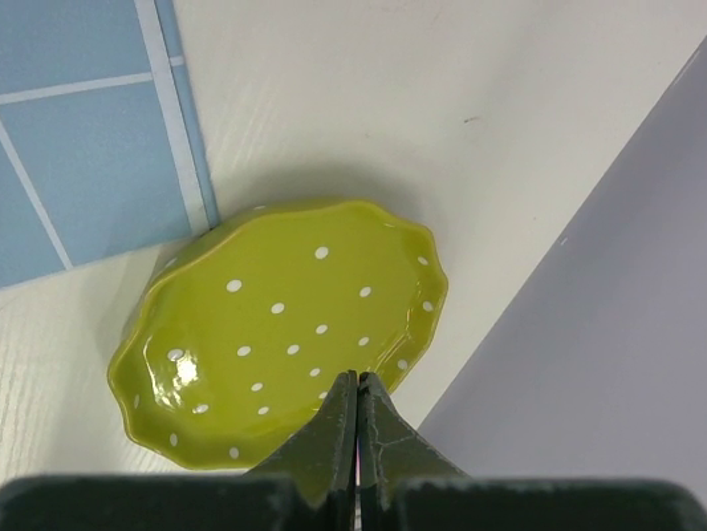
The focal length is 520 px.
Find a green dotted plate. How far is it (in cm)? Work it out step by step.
Pixel: (301, 292)
Endpoints: (121, 409), (431, 237)
Apparent size = √((431 − 121)² + (409 − 237)²) = 355 px
True size ≈ 17.8 cm
Distance from the camera = focal length × true size / apparent size = 520 × 17.8 / 355 = 26.1 cm
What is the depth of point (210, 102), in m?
0.20
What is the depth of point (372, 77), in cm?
22.7
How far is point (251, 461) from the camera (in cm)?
33.5
